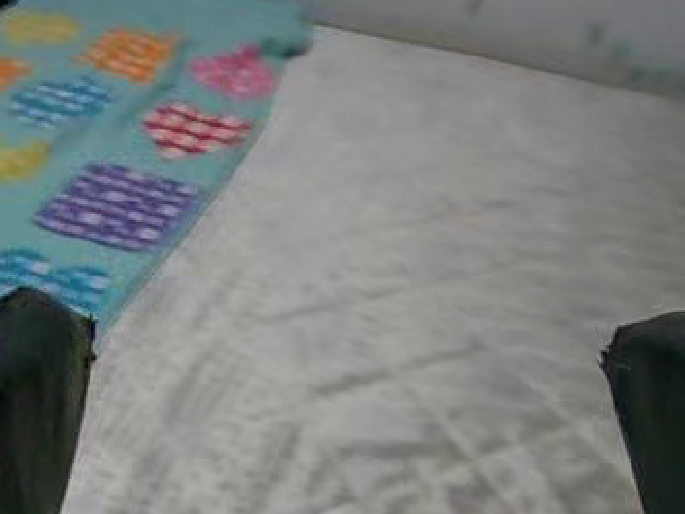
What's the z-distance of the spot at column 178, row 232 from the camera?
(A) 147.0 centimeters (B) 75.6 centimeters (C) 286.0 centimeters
B
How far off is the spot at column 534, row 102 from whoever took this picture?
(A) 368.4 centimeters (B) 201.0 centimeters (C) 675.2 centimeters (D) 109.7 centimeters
D
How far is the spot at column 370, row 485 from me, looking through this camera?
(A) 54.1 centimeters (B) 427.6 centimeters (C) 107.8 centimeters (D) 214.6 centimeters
A
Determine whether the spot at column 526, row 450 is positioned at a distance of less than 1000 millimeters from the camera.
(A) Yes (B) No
A
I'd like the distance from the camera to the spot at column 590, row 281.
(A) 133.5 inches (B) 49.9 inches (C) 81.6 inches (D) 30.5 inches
D
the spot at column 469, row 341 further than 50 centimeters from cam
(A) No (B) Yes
B
